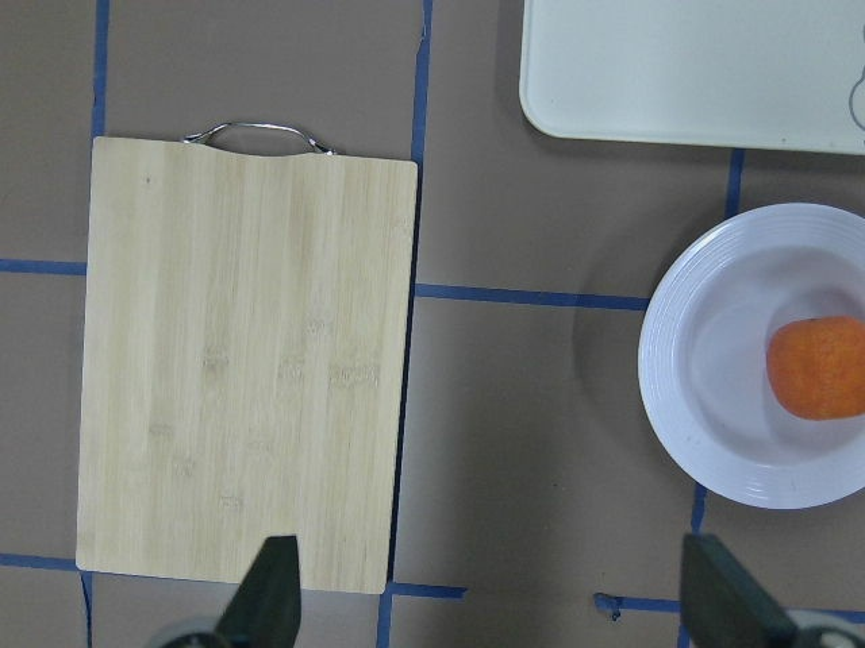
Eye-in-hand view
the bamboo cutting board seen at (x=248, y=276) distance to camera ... 463mm
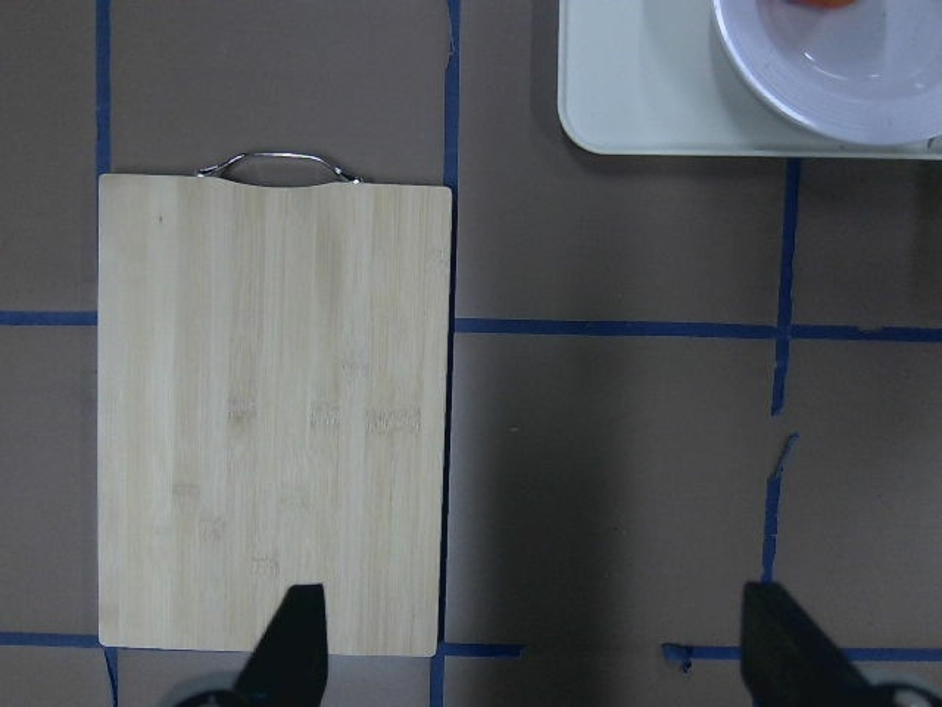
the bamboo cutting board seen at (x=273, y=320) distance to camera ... 465mm
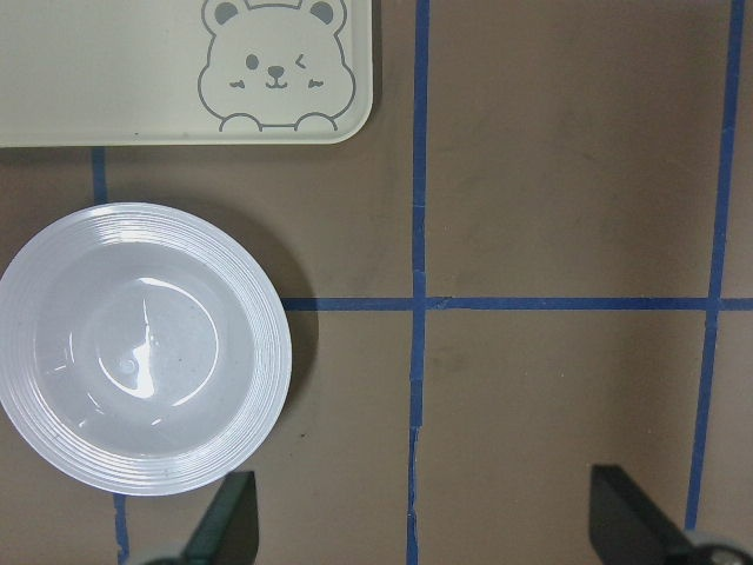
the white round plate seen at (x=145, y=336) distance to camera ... 428mm
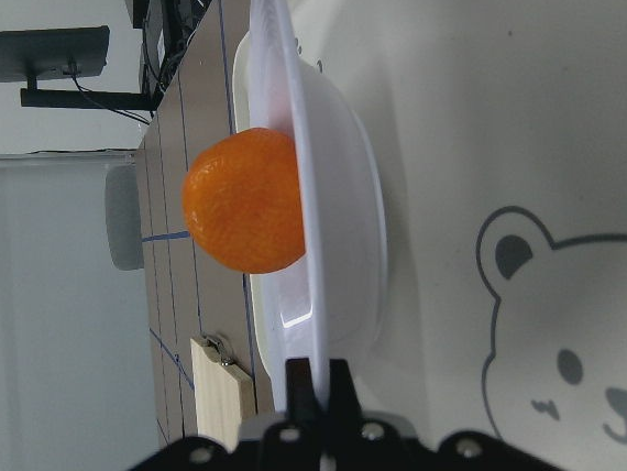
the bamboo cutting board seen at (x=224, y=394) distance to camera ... 529mm
